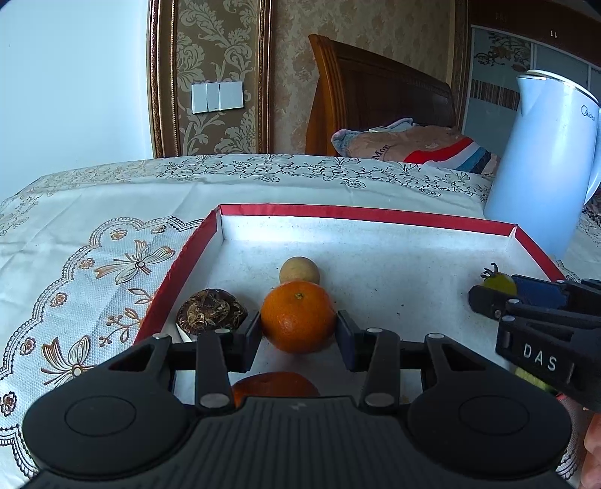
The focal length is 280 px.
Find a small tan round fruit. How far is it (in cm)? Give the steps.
Position in the image: (299, 270)
Endpoints: (280, 270), (318, 270)
Apparent size = 318 - 280 = 38 px
Physical size ~ 2.6 cm
Depth = focal length * physical size / apparent size = 280 * 2.6 / 38 = 19.2 cm
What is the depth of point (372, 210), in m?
0.243
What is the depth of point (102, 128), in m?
0.584
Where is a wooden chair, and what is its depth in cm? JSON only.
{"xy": [375, 101], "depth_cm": 115.8}
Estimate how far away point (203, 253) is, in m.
0.205
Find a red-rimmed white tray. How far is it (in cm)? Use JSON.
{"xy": [360, 214], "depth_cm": 24.1}
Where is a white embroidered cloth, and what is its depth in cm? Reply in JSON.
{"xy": [94, 233], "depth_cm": 25.6}
